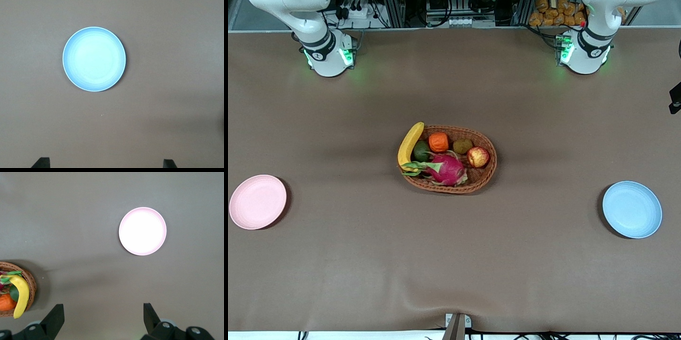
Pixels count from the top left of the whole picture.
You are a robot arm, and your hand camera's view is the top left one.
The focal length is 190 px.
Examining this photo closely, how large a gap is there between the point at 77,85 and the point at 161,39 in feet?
0.989

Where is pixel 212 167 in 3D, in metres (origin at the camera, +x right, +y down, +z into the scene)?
(0.341, 0.284, 0.616)

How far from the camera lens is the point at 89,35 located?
2.023 ft

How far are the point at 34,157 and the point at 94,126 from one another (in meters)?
0.247

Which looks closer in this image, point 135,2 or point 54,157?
point 135,2

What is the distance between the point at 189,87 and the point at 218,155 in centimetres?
25.2

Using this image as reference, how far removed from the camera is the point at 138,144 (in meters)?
0.635

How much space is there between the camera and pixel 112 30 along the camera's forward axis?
61.7 cm

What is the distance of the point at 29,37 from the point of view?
2.109ft

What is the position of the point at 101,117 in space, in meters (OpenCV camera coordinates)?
(-0.034, 0.114, 0.640)

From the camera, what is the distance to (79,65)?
628mm

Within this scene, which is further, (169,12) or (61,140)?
(61,140)

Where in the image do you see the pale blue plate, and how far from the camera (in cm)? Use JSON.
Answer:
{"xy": [94, 58], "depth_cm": 62.3}

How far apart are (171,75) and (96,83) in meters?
0.244

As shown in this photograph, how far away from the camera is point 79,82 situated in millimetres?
621

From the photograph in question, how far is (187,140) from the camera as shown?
24.32 inches

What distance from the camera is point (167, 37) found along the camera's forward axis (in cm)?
60.3
